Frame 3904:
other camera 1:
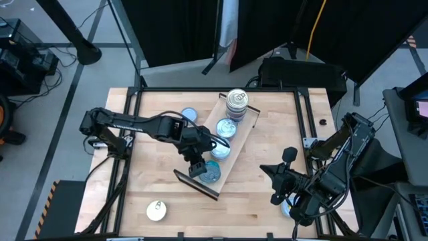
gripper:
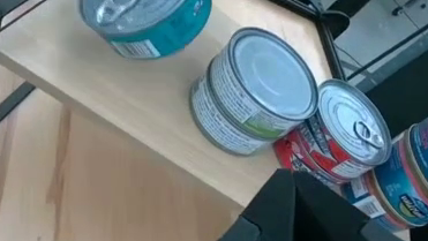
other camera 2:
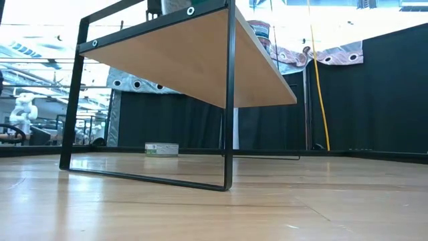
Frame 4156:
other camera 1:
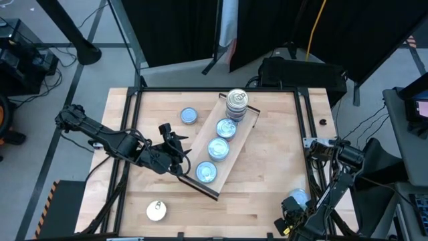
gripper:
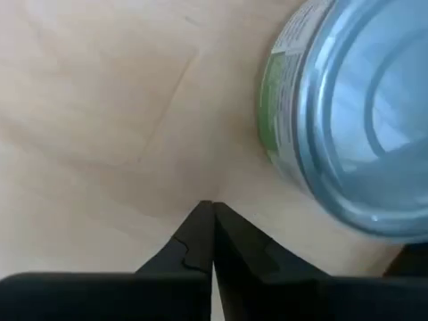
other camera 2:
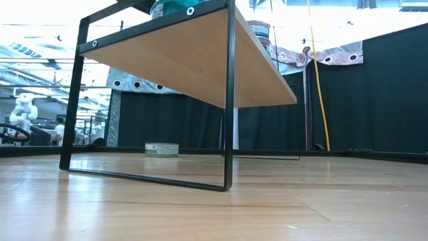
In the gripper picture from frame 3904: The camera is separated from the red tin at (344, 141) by 28 cm.
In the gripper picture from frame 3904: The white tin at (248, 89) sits 26 cm from the camera.
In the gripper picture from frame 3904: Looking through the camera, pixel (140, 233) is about 39 cm away.
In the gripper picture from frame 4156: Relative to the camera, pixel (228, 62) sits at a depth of 10 cm.
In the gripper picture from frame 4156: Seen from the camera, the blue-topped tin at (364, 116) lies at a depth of 9 cm.
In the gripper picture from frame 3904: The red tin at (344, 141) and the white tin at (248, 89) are 9 cm apart.
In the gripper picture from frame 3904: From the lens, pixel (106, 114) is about 26 cm away.
